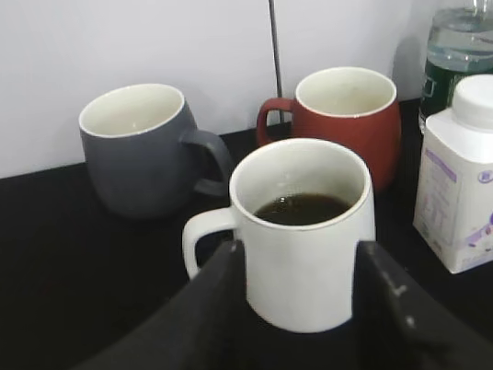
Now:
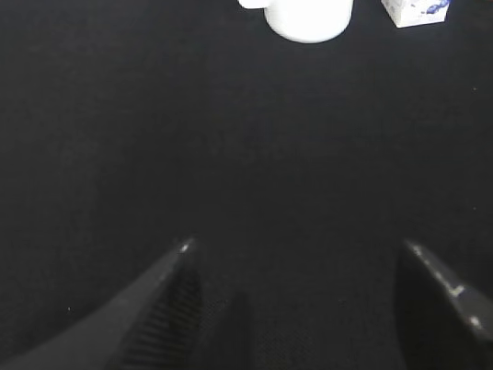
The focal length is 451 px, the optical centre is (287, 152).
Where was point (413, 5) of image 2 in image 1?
[472, 244]
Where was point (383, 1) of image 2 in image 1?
[416, 226]
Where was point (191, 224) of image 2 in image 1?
out of view
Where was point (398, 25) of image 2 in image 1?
[453, 270]
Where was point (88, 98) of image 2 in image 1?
out of view
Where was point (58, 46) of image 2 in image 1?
out of view
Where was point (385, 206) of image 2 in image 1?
out of view
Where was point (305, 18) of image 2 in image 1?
[305, 305]
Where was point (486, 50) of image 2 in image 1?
out of view
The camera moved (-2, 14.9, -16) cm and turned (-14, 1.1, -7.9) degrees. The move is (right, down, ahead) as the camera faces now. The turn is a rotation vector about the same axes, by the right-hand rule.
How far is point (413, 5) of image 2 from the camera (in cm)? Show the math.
In image 1: (472, 244)
Lens distortion: small
Corrected for the turn = (472, 244) rotated by (14, -1.1, 7.9) degrees = (451, 156)
Shift in y = 156 - 5 = 151 px
Pixels from centre = 156 - 152 = 4 px
Depth = (focal length * move down - pixels from centre * move ahead) / shift = (451 * 14.9 - 4 * (-16)) / 151 = (6719.9 - (-64)) / 151 = 6783.9 / 151 = 44.9 cm
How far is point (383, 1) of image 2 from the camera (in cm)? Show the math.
In image 1: (416, 226)
Lens distortion: small
Corrected for the turn = (416, 226) rotated by (14, -1.1, 7.9) degrees = (401, 131)
Shift in y = 131 - 1 = 130 px
Pixels from centre = 131 - 152 = -21 px
Depth = (focal length * move down - pixels from centre * move ahead) / shift = (451 * 14.9 - (-21) * (-16)) / 130 = (6719.9 - 336) / 130 = 6383.9 / 130 = 49.1 cm
